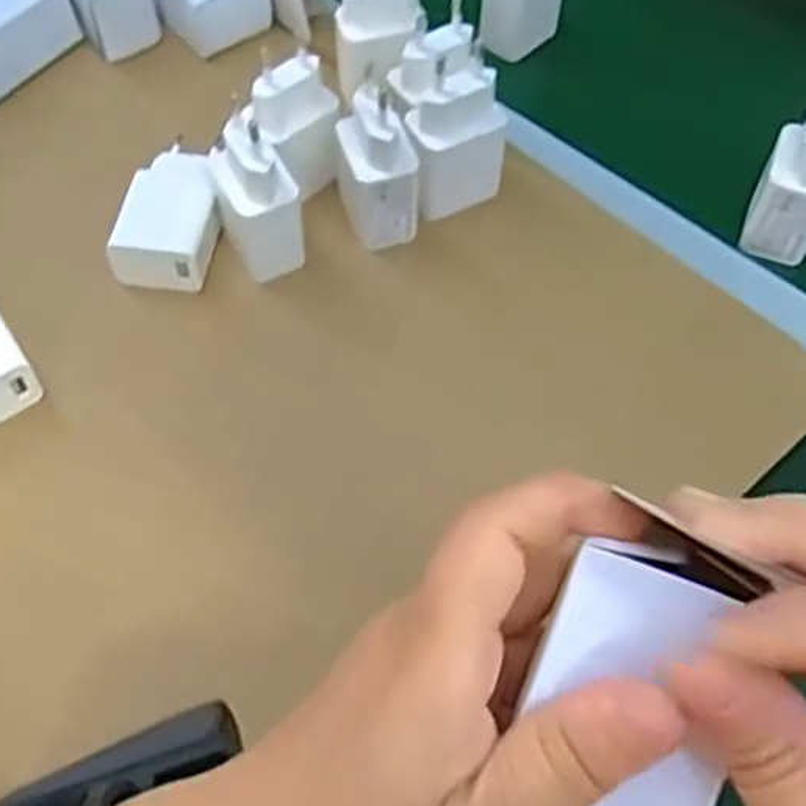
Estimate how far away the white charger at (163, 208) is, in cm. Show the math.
Endpoints: (176, 142), (176, 291)
Actual size: about 6.5 cm
Apparent size = 291 - 142 = 149 px
Focal length: about 990 px
Distance = focal length * actual size / apparent size = 990 * 6.5 / 149 = 43.2 cm
